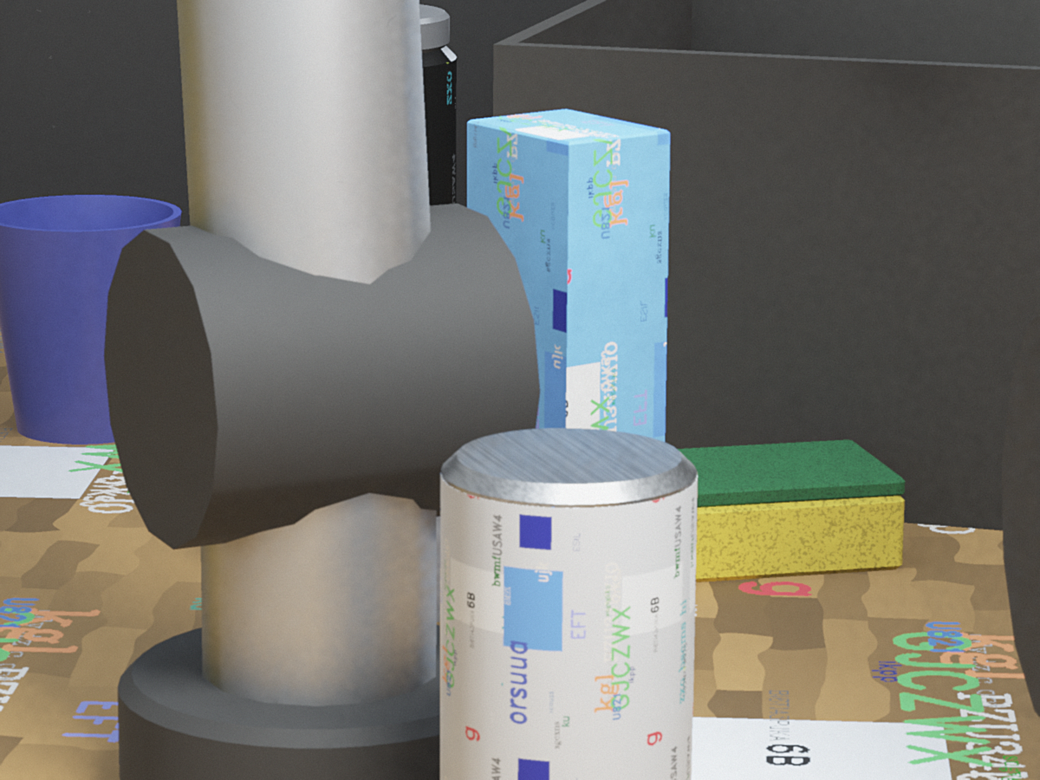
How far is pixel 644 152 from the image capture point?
1066 millimetres

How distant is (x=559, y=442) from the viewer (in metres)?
0.928

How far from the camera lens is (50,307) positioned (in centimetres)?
139.3

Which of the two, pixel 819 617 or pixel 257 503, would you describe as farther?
pixel 819 617

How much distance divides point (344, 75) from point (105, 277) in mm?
446

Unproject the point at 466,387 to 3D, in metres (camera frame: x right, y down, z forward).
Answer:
(-0.015, -0.001, 0.974)

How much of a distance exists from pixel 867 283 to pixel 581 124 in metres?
0.241

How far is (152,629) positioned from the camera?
1.174m

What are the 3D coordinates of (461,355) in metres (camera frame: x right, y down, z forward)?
(-0.016, -0.009, 0.973)

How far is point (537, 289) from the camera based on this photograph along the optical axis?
42.13 inches

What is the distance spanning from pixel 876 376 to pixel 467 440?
0.350 m

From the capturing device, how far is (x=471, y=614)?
0.902 meters

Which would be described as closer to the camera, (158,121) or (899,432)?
(899,432)

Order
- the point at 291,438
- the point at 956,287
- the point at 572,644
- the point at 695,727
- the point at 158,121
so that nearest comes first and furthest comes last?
1. the point at 572,644
2. the point at 291,438
3. the point at 695,727
4. the point at 956,287
5. the point at 158,121

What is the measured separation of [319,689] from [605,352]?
5.92 inches

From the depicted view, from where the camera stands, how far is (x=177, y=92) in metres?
1.849

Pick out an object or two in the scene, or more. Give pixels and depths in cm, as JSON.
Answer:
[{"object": "sponge", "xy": [795, 510], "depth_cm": 123.2}]

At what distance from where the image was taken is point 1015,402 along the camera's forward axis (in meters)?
0.842
